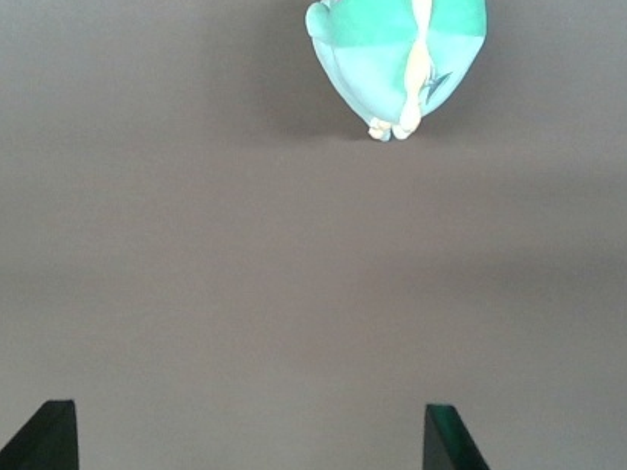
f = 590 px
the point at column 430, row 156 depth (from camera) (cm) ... 56.1
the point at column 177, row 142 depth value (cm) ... 55.4
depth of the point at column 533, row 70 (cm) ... 53.7
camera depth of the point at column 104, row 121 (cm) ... 54.7
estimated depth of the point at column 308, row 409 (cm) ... 64.6
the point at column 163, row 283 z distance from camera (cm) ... 59.9
